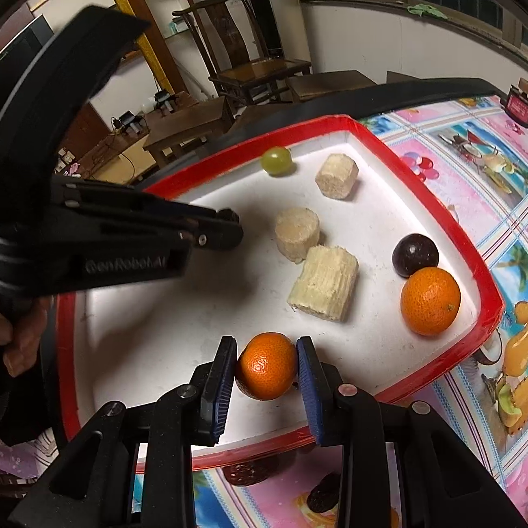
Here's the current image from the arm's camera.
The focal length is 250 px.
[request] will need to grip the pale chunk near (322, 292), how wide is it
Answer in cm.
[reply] 3 centimeters
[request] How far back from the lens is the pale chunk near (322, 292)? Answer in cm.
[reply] 12 centimeters
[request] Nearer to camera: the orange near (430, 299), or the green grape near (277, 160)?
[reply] the orange
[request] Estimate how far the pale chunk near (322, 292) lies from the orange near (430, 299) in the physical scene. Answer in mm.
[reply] 57 millimeters
